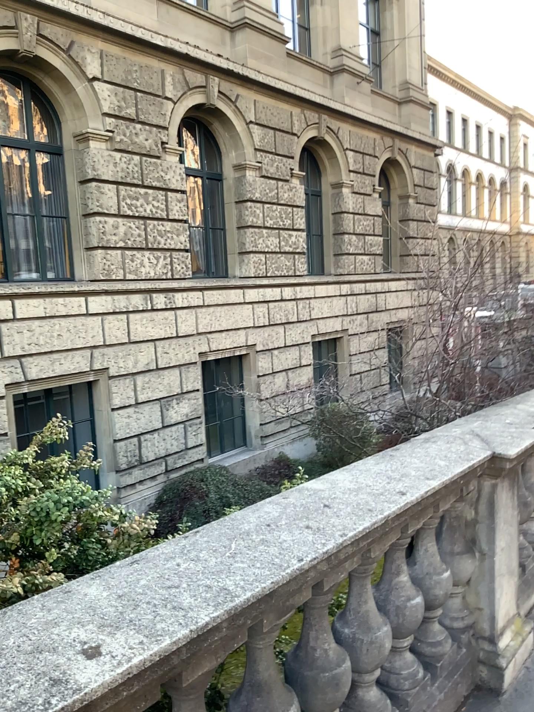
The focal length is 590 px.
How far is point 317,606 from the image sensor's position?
66.2 inches

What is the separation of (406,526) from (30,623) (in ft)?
4.59

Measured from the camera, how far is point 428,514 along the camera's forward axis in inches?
86.7

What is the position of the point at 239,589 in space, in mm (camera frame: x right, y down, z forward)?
(-54, 488, 1188)

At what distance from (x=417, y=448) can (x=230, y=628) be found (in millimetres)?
1251

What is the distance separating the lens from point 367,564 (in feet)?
6.18

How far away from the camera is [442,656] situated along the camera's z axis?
231 centimetres

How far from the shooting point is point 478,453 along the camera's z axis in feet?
6.85

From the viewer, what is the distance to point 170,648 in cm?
102

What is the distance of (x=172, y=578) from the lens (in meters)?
1.21

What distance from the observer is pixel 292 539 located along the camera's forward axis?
4.67 ft

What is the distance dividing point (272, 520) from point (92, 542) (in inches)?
32.9

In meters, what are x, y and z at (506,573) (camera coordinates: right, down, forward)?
(1.04, 0.97, 2.54)

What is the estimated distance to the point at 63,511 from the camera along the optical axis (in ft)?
6.37

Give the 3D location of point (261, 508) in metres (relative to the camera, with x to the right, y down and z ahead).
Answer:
(-0.01, 0.44, 1.61)
